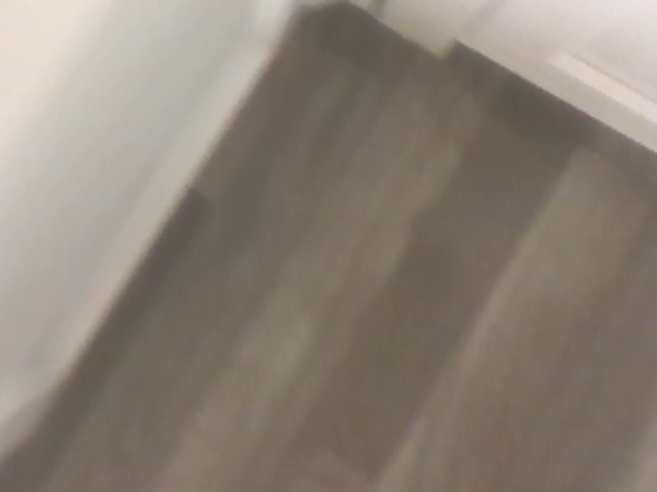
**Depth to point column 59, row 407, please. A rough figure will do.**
Around 44 inches

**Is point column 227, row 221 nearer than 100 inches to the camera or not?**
Yes

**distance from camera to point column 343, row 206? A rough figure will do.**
Around 44 inches

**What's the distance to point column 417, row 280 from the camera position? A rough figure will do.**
Around 44 inches

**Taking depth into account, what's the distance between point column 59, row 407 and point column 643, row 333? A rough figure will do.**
Around 16 inches

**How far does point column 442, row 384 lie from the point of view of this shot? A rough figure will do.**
Around 44 inches

